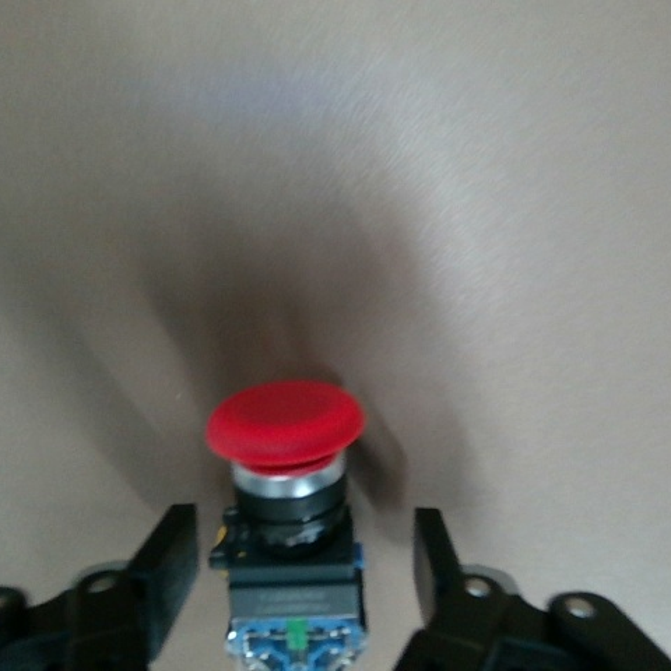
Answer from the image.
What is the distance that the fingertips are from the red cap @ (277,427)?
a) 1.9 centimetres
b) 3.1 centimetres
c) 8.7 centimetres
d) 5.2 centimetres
d)

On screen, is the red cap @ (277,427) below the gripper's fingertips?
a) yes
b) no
b)

